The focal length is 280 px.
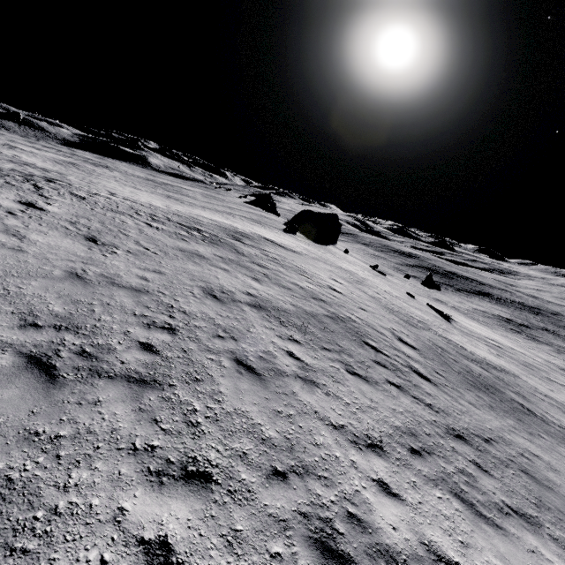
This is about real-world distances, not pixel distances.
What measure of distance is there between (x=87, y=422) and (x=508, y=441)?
41.9 feet

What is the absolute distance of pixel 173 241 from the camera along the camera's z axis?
1598cm

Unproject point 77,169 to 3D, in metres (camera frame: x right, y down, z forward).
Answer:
(-34.17, -18.89, 47.03)

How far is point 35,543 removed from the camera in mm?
3041

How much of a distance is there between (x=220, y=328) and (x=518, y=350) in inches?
1675

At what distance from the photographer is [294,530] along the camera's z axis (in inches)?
162

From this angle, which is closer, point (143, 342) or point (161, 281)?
point (143, 342)

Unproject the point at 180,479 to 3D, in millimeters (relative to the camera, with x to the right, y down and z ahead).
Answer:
(-1507, 2917, 4176)

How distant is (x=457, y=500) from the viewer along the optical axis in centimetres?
616

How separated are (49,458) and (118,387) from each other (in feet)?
4.93

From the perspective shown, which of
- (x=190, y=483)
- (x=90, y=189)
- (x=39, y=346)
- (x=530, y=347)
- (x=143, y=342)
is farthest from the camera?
(x=530, y=347)

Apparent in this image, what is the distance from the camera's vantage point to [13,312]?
20.3 ft

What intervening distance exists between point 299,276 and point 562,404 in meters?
17.5

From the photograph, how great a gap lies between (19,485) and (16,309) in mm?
4374

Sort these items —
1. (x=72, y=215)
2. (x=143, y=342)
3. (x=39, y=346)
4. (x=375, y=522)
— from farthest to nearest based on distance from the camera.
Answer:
(x=72, y=215) → (x=143, y=342) → (x=39, y=346) → (x=375, y=522)

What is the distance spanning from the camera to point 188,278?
1145cm

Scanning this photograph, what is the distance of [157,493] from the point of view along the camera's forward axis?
391cm

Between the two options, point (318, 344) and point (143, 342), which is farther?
point (318, 344)

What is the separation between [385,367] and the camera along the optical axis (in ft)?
35.8

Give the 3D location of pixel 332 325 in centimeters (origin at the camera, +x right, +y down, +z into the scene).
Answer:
(220, 189, 1248)

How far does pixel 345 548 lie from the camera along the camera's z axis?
163 inches

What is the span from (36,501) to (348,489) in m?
4.57

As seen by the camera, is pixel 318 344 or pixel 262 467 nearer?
pixel 262 467
